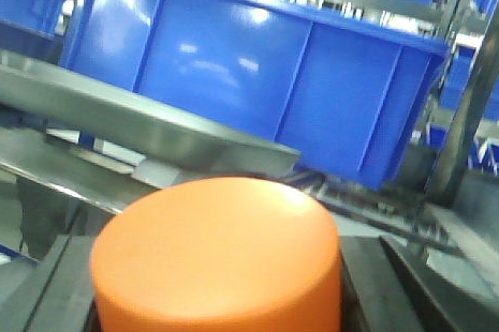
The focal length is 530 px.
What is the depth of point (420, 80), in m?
0.580
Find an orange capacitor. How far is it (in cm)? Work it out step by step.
Pixel: (218, 270)
Edges: (96, 292), (340, 292)
Apparent span = 340 − 96 = 244 px
True span ≈ 3.9 cm
Distance = focal length × true span / apparent span = 530 × 3.9 / 244 = 8.5 cm
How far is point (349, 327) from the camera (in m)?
0.085
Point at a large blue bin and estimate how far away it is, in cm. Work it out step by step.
Pixel: (329, 86)
Edges: (70, 26), (416, 117)
Apparent span = √((416 − 70)² + (117 − 26)²) = 358 px
True span ≈ 43.8 cm
Distance = focal length × true span / apparent span = 530 × 43.8 / 358 = 64.8 cm
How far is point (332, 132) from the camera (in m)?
0.599
